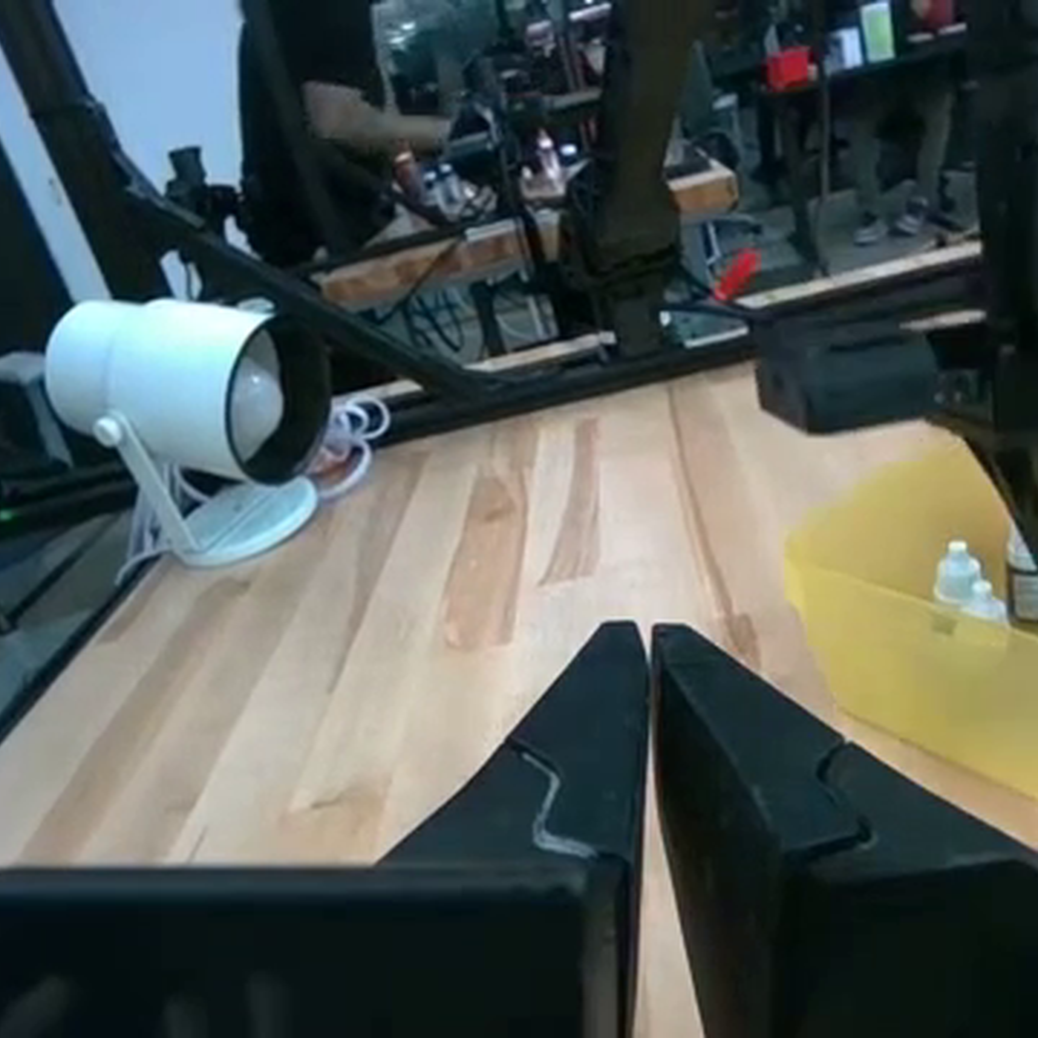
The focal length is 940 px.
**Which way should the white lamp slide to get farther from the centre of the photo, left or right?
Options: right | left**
left

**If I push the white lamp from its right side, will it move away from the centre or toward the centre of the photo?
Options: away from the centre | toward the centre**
away from the centre

